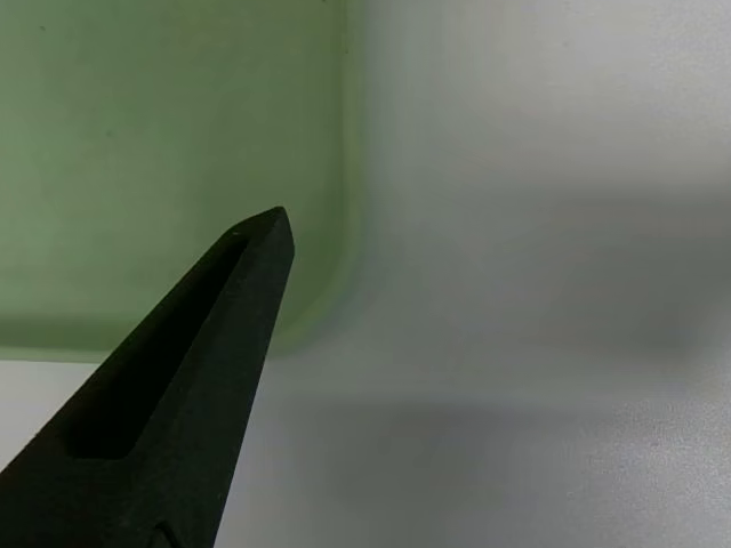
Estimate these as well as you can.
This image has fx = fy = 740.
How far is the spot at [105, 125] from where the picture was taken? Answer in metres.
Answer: The depth is 0.180 m.
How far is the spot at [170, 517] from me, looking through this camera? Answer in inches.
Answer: It's about 3.1 in away.
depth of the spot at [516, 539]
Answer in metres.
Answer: Maybe 0.169 m.
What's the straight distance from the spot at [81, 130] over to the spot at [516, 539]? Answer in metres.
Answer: Just about 0.136 m.
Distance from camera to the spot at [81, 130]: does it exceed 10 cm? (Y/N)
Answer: Y
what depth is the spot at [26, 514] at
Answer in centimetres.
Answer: Around 7.1 cm.
